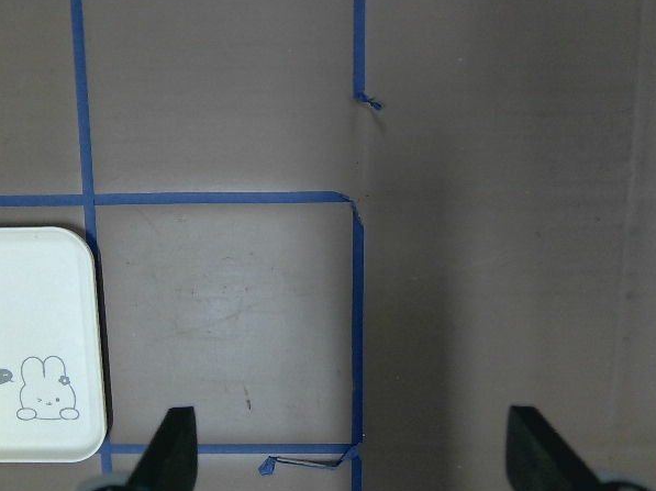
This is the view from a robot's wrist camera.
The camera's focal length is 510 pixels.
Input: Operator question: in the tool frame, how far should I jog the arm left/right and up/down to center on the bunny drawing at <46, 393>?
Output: left by 26.9 cm, down by 12.8 cm
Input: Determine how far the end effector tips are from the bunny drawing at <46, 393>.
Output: 42.6 cm
